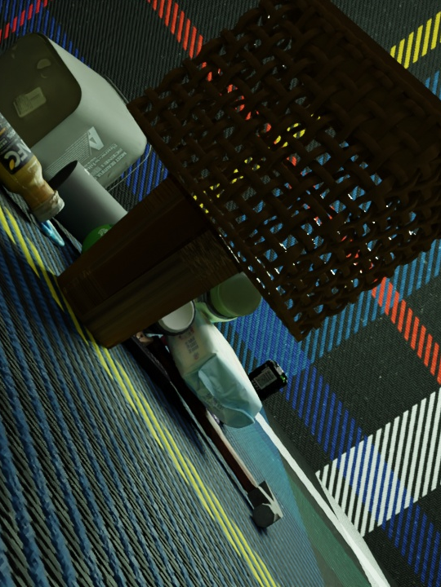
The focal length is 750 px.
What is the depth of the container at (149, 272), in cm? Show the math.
Opposite edges: (72, 310), (208, 221)
Physical size ~ 17.7 cm
Size in the image = sqrt((208 - 72)**2 + (310 - 221)**2) = 163 px
Distance from the camera = focal length * physical size / size in the image = 750 * 17.7 / 163 = 81.4 cm
